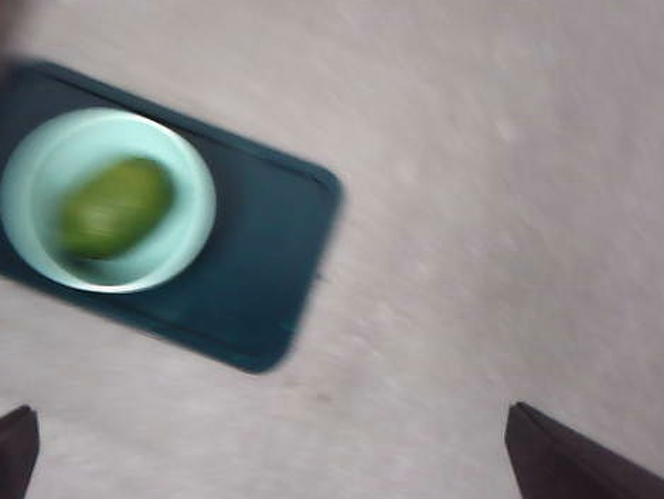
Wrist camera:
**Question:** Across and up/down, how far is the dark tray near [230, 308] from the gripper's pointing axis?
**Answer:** left 1.2 inches; down 4.5 inches

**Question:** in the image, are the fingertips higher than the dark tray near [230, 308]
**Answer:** no

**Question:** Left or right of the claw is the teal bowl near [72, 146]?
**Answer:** left

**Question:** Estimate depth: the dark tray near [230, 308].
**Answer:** 17.6 inches

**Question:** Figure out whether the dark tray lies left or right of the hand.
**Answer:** left

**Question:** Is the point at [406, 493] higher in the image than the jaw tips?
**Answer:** no

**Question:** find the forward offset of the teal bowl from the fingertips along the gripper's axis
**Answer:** 12.4 inches

